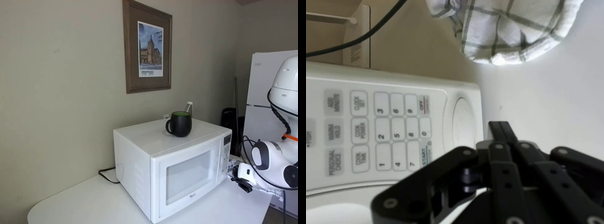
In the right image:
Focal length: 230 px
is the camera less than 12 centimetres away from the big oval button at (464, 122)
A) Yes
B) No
B

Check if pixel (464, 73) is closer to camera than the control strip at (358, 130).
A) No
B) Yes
A

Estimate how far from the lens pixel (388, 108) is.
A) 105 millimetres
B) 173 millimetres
B

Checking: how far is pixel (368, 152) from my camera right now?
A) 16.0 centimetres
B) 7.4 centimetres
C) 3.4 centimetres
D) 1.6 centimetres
A

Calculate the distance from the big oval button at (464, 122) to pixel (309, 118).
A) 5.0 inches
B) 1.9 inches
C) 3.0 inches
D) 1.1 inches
A

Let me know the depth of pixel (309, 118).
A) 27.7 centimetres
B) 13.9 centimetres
B

